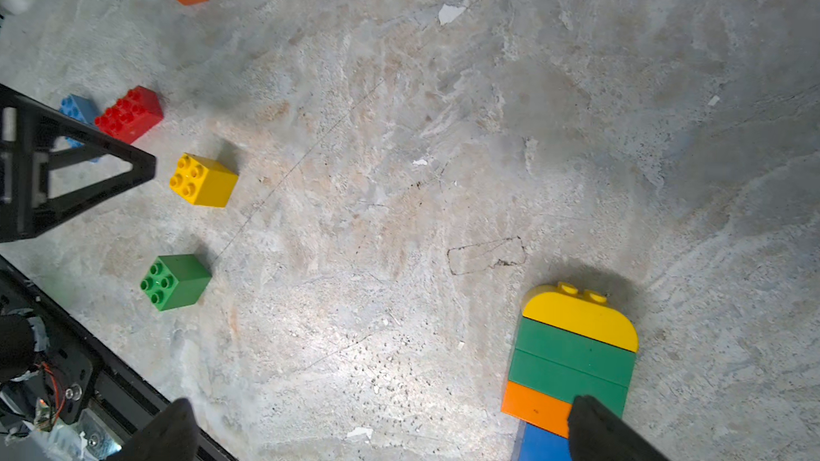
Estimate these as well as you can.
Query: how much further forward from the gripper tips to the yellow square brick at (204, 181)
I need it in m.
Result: 0.229 m or so.
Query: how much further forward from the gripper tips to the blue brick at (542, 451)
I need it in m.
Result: 0.081 m or so.
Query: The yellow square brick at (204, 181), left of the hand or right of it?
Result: Left, that's it.
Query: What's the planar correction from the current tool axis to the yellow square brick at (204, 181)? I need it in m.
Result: To center the yellow square brick at (204, 181) on the tool axis, the gripper moves 0.147 m left and 0.036 m down.
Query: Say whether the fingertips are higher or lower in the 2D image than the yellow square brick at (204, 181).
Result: The fingertips are lower in the 2D image.
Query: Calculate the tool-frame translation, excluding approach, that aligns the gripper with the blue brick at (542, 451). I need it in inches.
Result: In the tool frame, pointing the fingers straight at the blue brick at (542, 451) calls for a shift of 3.9 in right and 5.5 in down.
